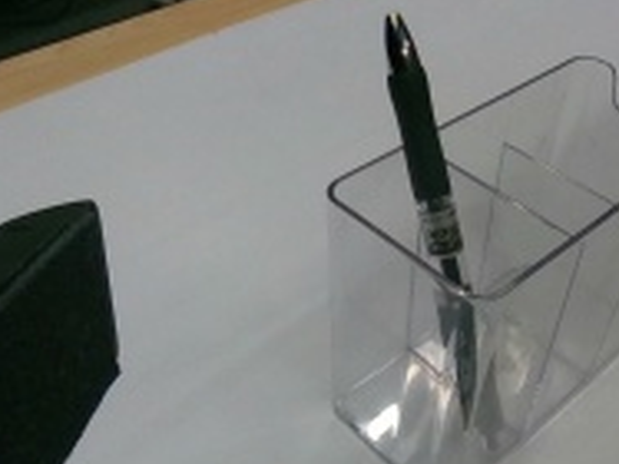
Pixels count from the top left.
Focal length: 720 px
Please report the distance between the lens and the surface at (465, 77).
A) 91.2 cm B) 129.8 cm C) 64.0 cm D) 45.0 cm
D) 45.0 cm
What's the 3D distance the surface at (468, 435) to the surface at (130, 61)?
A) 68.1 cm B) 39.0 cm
B) 39.0 cm
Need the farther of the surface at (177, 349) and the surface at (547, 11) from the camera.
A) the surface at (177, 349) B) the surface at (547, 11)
B) the surface at (547, 11)
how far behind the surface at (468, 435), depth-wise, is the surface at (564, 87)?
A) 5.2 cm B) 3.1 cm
A) 5.2 cm
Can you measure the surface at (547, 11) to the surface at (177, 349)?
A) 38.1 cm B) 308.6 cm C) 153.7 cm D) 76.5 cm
A) 38.1 cm
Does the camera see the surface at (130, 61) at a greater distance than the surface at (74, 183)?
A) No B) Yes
B) Yes
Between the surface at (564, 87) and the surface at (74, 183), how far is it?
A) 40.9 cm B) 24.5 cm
B) 24.5 cm
